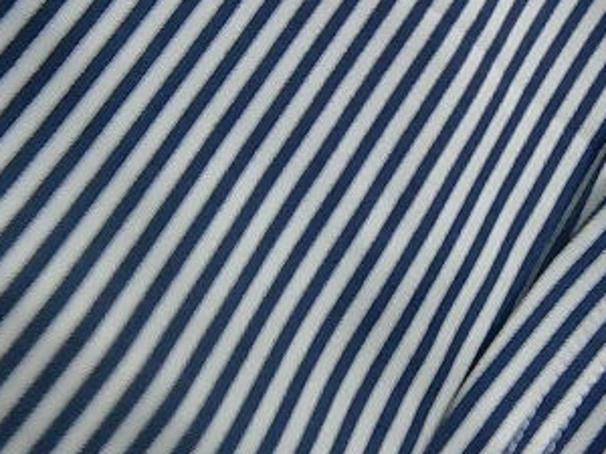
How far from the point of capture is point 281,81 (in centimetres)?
17.9

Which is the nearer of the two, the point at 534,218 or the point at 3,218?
the point at 3,218

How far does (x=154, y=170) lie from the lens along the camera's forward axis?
0.557 feet

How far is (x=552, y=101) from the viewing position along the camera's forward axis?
0.658ft

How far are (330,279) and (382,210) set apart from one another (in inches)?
0.68

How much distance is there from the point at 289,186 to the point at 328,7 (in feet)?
0.123

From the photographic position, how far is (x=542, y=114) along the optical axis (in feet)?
0.655

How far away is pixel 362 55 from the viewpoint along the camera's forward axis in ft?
0.609

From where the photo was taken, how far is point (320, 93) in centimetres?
18.1

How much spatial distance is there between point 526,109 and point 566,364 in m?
0.054

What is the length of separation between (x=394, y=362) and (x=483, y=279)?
0.026 m

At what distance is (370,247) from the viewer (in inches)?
7.19

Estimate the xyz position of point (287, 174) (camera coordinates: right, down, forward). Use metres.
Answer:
(-0.003, -0.010, 0.178)

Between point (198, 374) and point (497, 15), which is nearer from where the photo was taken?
point (198, 374)

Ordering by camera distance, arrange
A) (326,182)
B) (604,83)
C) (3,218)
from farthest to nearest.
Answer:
(604,83) > (326,182) > (3,218)

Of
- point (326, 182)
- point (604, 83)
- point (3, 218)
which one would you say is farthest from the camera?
point (604, 83)

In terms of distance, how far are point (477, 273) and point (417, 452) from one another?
0.037 metres

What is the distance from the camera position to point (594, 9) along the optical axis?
20.7 cm

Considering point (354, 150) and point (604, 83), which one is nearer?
point (354, 150)

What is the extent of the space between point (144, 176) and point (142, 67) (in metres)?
0.020

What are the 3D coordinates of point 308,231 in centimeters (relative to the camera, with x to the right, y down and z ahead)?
(0.1, 0.1, 17.9)

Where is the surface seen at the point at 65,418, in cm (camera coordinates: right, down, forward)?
(-4.0, 3.2, 16.1)

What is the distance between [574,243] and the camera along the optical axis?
19.5 centimetres
